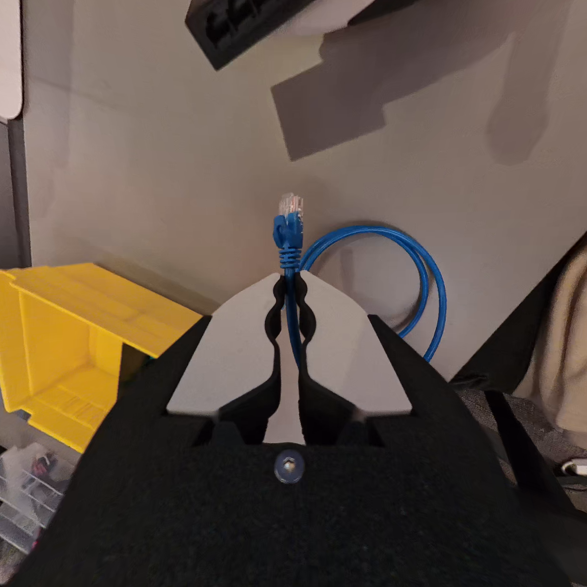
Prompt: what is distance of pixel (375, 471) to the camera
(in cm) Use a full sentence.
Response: Relative to the camera, pixel (375, 471) sits at a depth of 4.8 centimetres.

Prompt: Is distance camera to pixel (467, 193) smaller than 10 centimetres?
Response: Nope.

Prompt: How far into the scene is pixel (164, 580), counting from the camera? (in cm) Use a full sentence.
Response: Looking through the camera, pixel (164, 580) is about 3.6 centimetres away.

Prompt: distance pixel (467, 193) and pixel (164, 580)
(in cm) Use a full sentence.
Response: A string stretched from pixel (467, 193) to pixel (164, 580) would measure 27.6 centimetres.

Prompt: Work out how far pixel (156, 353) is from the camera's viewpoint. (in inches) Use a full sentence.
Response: The distance between the lens and pixel (156, 353) is 8.9 inches.

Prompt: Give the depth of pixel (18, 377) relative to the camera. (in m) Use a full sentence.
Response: From where the picture was taken, pixel (18, 377) is about 0.318 metres away.

